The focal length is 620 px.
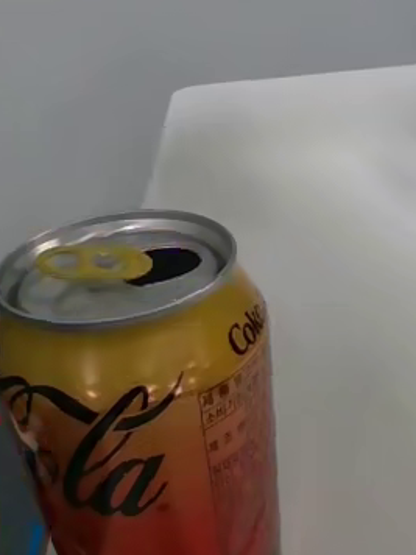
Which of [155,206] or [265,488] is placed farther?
[155,206]

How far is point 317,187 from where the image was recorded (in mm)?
543

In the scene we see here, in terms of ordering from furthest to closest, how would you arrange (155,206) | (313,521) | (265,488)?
1. (155,206)
2. (313,521)
3. (265,488)

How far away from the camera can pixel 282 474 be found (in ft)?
0.845

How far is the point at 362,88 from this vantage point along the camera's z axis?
2.682 ft

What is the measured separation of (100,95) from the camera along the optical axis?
5.510 ft

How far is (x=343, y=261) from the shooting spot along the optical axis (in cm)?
42.2

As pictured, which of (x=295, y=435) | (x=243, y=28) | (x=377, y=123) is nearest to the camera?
(x=295, y=435)

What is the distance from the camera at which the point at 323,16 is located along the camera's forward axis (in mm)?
1551

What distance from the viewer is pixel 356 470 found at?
0.838 feet

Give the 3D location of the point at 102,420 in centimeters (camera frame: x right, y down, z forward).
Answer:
(-2.2, 3.0, 12.5)

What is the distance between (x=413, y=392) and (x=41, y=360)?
221 millimetres

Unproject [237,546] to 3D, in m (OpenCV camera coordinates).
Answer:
(0.008, 0.073, 0.161)

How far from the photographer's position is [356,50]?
5.237 ft

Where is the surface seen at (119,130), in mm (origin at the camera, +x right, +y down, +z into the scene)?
(-244, -402, 1735)

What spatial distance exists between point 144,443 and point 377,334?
23.8 cm

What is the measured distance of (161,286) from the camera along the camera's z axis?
0.139 m

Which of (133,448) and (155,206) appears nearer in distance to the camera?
(133,448)

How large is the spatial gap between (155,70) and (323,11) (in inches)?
17.48

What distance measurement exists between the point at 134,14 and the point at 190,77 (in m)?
0.202

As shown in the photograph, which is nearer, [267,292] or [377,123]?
[267,292]

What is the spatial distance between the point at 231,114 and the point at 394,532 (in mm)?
633

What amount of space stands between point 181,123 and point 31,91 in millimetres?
1034
